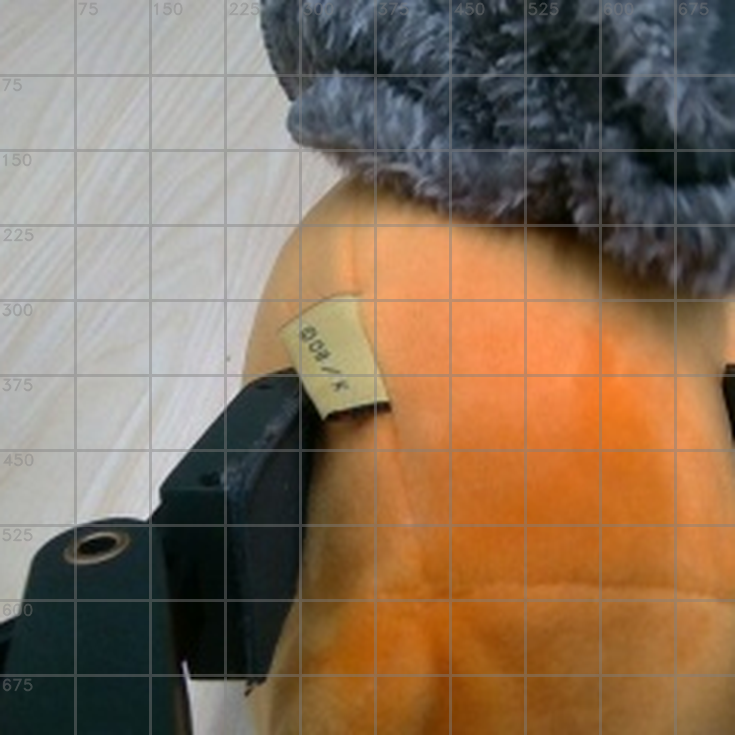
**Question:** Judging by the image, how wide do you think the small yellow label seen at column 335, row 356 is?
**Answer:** 10 mm.

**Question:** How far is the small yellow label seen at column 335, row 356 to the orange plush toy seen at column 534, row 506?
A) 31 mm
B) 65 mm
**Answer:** A

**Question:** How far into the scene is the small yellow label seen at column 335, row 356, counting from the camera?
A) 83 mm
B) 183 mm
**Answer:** A

